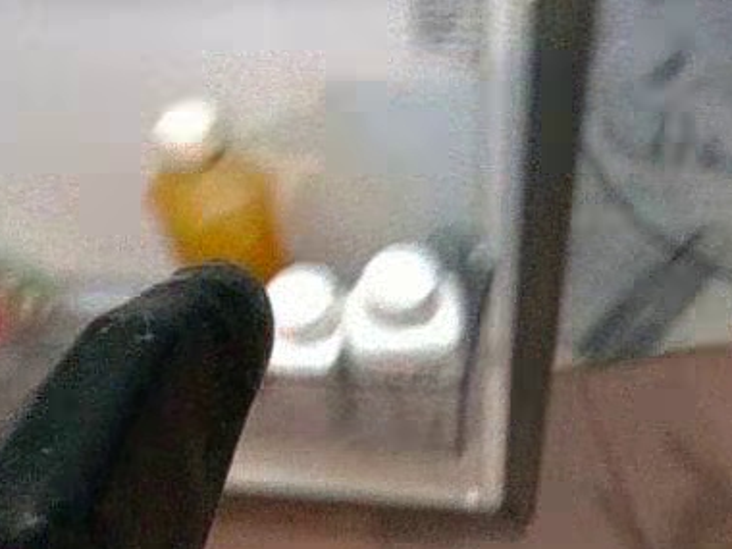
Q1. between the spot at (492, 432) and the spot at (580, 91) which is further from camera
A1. The spot at (492, 432).

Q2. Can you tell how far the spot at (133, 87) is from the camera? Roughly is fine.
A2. 45 centimeters.

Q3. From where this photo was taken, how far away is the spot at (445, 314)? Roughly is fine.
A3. 42 centimeters.

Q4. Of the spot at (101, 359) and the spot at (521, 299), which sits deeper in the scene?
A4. The spot at (521, 299).

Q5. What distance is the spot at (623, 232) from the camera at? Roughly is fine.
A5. 112 centimeters.

